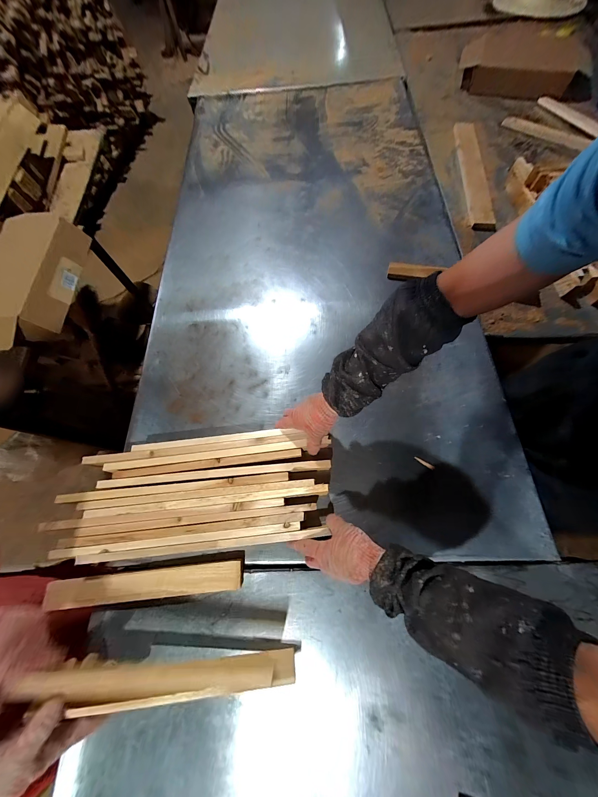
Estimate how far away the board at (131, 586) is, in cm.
51.1
